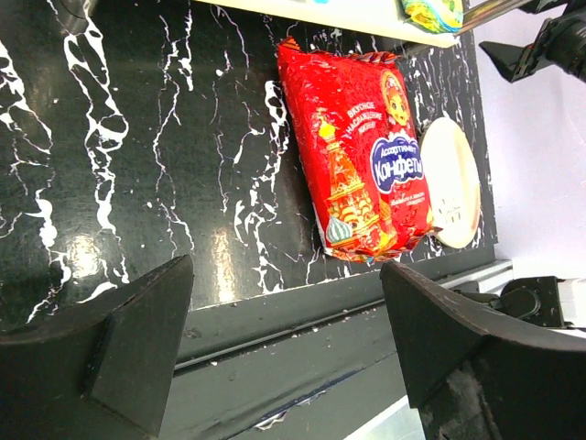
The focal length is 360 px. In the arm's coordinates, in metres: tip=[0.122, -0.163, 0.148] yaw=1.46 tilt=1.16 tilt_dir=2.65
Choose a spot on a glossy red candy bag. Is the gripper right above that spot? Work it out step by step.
Glossy red candy bag: at (346, 101)
Where the gripper would land: (159, 270)
Offset right in the picture ≈ 0.152 m
Offset up in the picture ≈ 0.165 m
Picture right, in the arm's axes = (cos(yaw), sin(yaw)) = (cos(1.46), sin(1.46)) = (0.111, 0.994)
Picture up, in the arm's axes = (-sin(yaw), cos(yaw)) = (-0.994, 0.111)
Move = offset right × picture right + offset up × picture up = 0.152 × (0.111, 0.994) + 0.165 × (-0.994, 0.111) = (-0.147, 0.169) m
Target = tip + move = (0.122, -0.163) + (-0.147, 0.169) = (-0.025, 0.006) m
Distance to move = √((-0.147)² + 0.169²) = 0.224 m
Lined up (within 0.02 m)? 0.224 ≥ 0.02, so no
